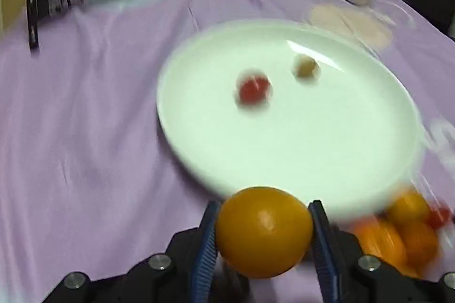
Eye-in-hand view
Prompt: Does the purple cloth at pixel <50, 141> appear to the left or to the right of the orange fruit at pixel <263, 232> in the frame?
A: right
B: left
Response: B

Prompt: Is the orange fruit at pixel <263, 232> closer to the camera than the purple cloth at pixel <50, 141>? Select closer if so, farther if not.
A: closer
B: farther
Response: A

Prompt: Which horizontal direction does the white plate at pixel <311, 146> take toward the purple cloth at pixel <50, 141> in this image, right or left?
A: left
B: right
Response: A

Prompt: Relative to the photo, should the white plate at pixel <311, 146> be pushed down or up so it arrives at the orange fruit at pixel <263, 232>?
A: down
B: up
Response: A

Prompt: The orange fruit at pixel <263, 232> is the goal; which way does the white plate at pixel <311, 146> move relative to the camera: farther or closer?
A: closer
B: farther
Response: A

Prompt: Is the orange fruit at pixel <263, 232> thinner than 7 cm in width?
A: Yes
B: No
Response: A

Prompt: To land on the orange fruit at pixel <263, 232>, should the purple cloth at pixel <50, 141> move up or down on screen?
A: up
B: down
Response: B

